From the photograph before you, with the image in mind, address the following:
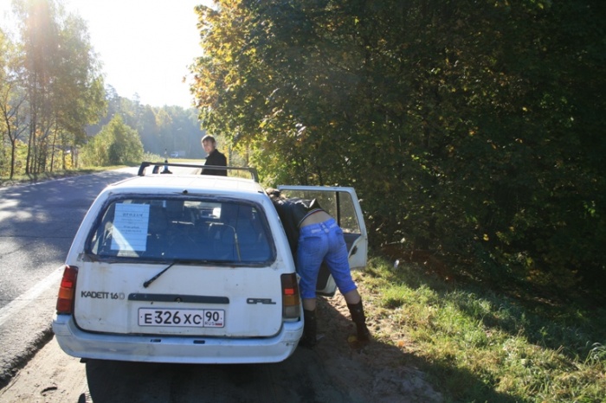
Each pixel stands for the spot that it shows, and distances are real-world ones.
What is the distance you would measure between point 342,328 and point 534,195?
15.5 feet

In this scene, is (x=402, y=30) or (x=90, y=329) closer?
(x=90, y=329)

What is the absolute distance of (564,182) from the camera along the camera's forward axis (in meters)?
8.12

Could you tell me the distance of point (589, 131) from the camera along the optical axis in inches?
305

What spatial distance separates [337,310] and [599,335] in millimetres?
2947

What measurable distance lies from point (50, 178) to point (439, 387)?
96.0 ft

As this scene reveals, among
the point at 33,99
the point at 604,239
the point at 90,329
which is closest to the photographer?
the point at 90,329

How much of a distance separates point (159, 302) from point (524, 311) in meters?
4.61

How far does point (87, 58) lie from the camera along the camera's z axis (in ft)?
121

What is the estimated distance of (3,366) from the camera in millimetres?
3836

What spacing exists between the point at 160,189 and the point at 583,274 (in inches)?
352

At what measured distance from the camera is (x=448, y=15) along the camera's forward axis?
8594 millimetres

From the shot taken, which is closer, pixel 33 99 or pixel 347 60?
pixel 347 60

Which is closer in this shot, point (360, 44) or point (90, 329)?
point (90, 329)

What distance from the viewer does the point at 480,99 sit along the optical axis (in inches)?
343

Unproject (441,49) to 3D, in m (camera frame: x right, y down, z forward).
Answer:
(2.33, -2.57, 8.35)

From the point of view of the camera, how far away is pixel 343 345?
15.6 feet

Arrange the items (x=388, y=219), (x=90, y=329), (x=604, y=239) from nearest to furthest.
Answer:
(x=90, y=329), (x=604, y=239), (x=388, y=219)

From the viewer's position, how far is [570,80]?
312 inches

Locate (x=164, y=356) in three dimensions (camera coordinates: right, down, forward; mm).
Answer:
(-949, 1069, 3400)

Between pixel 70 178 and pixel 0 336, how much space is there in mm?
27230

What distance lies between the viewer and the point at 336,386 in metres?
3.90

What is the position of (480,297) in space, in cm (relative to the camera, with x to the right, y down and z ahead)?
(237, 129, 663)
